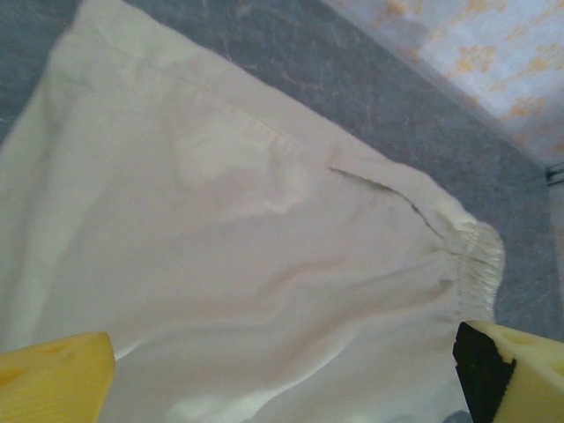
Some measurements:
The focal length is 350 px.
- How far past the fingertips, in the pointing direction, is the elastic waistband at column 476, row 256? Measure in inches. A rough figure will do. Format: JSON
- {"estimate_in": 9}
- If I wanted my jaws lined up with the elastic waistband at column 476, row 256, how far would I slide sideways? Measure in inches. A rough figure will do. Format: JSON Use signs: + is left.
- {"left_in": -7}
